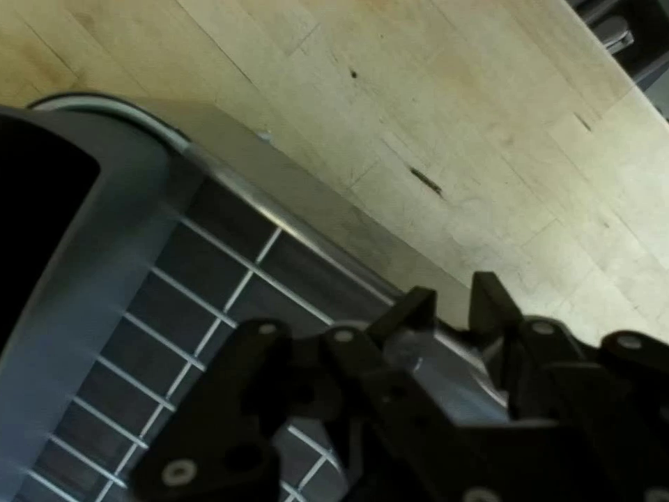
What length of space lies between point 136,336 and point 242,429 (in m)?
0.198

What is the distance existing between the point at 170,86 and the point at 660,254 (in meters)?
0.275

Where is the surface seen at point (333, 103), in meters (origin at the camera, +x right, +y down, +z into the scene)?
(0.000, -0.078, 0.270)

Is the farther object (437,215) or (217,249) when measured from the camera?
(437,215)

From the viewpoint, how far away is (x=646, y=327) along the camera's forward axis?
0.268m

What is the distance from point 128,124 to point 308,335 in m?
0.134

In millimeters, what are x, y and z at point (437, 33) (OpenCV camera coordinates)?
(51, -108, 253)

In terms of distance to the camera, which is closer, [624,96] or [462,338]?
[462,338]

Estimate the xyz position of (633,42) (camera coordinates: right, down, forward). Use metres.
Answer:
(0.230, -0.160, 0.386)

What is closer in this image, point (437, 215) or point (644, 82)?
point (437, 215)

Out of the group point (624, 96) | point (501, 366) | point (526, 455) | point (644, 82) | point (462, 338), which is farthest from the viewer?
point (644, 82)

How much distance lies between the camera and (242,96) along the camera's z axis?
277mm

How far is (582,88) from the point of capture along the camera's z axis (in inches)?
9.73

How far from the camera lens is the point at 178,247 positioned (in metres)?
0.254

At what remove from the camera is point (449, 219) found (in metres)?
0.274

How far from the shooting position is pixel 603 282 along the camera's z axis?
26.7 centimetres

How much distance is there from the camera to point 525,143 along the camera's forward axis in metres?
0.258

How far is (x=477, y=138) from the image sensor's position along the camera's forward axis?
0.858 ft

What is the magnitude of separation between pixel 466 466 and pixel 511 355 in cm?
6.3

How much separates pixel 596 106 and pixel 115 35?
0.254 meters

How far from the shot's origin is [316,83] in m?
0.269

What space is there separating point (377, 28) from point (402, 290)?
15.5 cm

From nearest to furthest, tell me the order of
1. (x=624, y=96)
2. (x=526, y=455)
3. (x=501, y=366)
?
1. (x=526, y=455)
2. (x=501, y=366)
3. (x=624, y=96)
